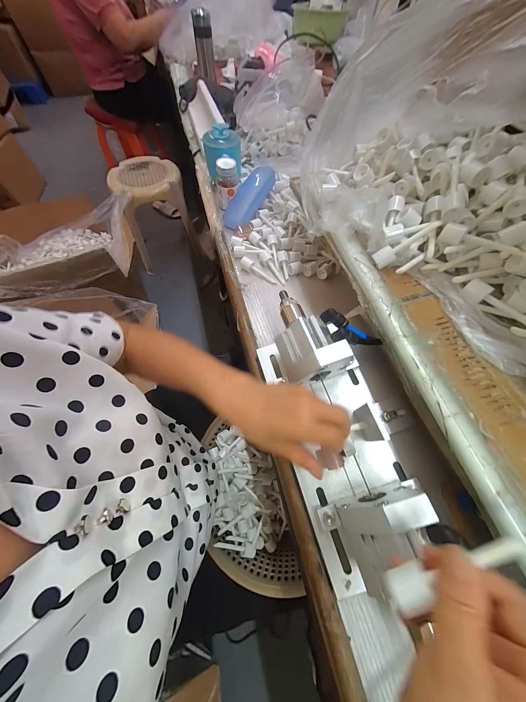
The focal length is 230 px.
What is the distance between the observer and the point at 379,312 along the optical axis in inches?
10.11

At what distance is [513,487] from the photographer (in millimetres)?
181

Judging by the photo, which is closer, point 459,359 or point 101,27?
point 459,359

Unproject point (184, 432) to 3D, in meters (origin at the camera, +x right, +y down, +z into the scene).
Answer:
(-0.130, 0.135, 0.385)

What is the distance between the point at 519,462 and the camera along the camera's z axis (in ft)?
0.64

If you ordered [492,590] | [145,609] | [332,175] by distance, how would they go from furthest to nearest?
[332,175]
[145,609]
[492,590]

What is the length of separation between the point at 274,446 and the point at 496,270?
30.6 centimetres

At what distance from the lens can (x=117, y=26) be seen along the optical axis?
1172 millimetres

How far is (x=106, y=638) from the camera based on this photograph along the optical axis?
14.1 cm

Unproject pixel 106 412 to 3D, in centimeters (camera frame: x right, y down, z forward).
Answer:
(-13.5, 5.3, 20.1)

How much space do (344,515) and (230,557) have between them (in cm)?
30.2

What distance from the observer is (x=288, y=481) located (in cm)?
27.8

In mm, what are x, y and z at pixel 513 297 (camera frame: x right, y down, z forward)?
(264, -57, 245)

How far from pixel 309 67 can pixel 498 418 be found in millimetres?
849

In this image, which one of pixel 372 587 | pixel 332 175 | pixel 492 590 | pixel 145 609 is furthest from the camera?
pixel 332 175

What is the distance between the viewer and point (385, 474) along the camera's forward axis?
257mm

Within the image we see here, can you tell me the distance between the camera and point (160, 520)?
186 millimetres

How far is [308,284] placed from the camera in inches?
16.92

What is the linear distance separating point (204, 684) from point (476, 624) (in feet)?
2.35

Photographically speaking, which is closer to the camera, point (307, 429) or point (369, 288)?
point (307, 429)

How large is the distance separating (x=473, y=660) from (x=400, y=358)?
19.1 centimetres

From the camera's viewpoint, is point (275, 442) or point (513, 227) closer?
point (275, 442)

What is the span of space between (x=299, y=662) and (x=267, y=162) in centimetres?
131.3
